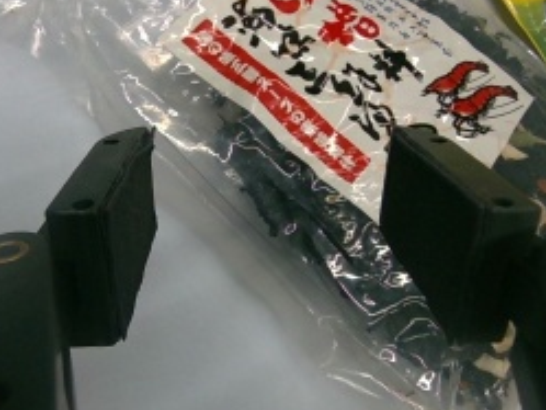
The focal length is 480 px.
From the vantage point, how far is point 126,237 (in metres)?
0.09

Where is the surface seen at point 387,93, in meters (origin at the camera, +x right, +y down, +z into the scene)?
(0.042, -0.042, 0.178)

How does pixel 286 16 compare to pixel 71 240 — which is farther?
pixel 286 16

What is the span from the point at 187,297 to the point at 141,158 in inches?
2.63

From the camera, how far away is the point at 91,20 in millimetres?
171

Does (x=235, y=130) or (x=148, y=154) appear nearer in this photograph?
(x=148, y=154)

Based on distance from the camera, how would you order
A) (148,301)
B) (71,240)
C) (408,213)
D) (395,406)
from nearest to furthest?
(71,240) < (408,213) < (148,301) < (395,406)

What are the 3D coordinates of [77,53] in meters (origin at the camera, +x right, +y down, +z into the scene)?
(-0.071, -0.055, 0.165)

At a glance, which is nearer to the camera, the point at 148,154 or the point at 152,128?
the point at 148,154

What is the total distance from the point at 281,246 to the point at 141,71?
0.08 metres

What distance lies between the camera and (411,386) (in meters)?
0.16

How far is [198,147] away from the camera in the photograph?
6.36 inches

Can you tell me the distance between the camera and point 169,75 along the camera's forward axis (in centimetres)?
17.1

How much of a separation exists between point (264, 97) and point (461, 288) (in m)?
0.10

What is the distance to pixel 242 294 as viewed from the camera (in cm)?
16.1

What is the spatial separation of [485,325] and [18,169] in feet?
0.45

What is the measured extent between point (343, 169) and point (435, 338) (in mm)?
62

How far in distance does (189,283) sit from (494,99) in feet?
0.46

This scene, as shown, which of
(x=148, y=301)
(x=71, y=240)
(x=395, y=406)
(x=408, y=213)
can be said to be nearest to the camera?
(x=71, y=240)

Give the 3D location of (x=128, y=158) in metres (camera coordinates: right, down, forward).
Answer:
(-0.029, -0.009, 0.094)

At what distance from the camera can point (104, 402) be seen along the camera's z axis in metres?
0.14

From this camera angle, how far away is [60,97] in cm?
15.8

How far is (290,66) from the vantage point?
6.80 inches
